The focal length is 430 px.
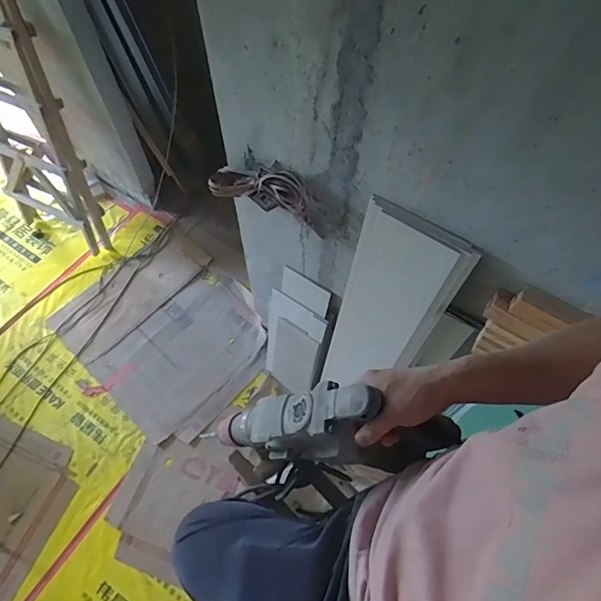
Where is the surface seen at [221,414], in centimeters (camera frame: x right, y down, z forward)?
(-40.4, 58.5, 222.5)

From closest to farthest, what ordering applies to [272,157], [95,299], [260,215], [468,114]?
1. [468,114]
2. [272,157]
3. [260,215]
4. [95,299]

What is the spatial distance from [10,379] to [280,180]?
190.5 cm

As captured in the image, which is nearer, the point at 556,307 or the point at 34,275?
the point at 556,307

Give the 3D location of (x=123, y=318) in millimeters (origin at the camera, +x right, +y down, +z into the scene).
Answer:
(-998, 100, 2427)

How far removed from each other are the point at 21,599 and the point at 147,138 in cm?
222.5

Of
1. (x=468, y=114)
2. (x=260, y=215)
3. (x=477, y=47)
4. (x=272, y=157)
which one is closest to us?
(x=477, y=47)

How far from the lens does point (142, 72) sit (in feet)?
7.12

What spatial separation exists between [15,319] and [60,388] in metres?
0.51

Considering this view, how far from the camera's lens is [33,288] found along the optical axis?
7.967 ft

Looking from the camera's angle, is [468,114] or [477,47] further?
[468,114]

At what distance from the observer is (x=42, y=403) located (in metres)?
2.19

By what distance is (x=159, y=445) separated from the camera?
2087 mm

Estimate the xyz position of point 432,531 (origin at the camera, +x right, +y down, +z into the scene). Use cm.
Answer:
(10.9, 19.0, 35.7)

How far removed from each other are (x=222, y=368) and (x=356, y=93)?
5.634 ft

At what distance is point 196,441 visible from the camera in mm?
2096

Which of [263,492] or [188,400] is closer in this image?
[263,492]

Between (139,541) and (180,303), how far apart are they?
117.1 centimetres

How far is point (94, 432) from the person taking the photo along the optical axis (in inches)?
84.16

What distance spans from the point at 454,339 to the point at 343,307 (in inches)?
14.73

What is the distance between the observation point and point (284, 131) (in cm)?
108.7

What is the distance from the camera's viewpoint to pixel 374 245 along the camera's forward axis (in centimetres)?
119.2

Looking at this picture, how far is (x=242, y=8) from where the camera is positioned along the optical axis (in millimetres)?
868
